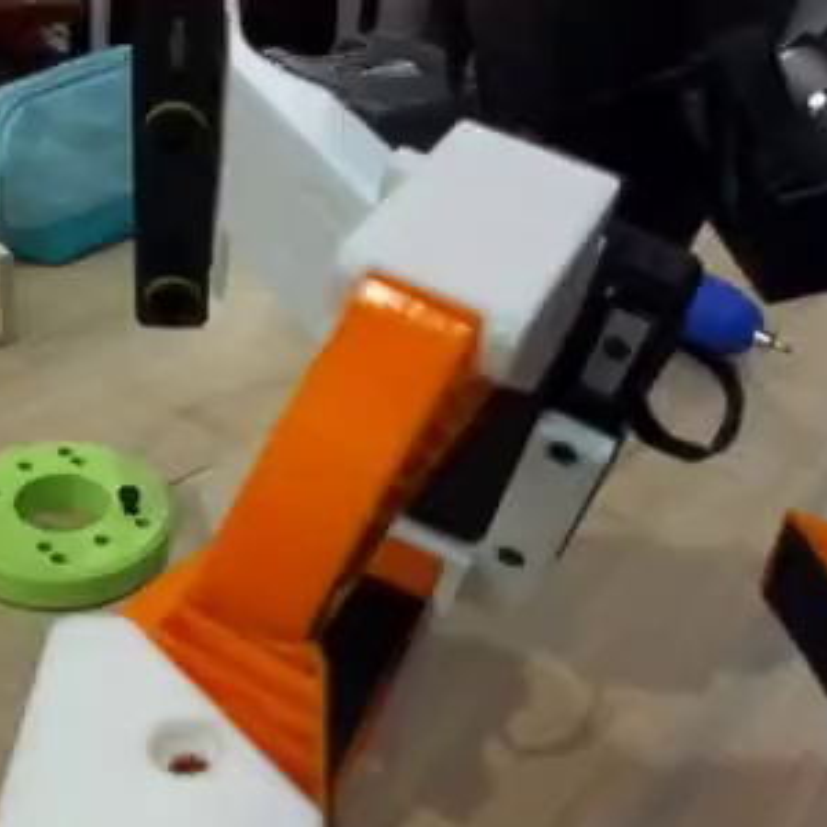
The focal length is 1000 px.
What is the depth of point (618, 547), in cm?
46.5
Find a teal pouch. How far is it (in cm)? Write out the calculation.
Pixel: (42, 147)
Edge pixels: (42, 73), (42, 263)
Span in pixels = 263 - 73 = 190 px
Physical span ≈ 10.9 cm
Distance = focal length * physical span / span in pixels = 1000 * 10.9 / 190 = 57.4 cm
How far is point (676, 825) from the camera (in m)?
0.35
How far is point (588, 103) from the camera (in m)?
0.27
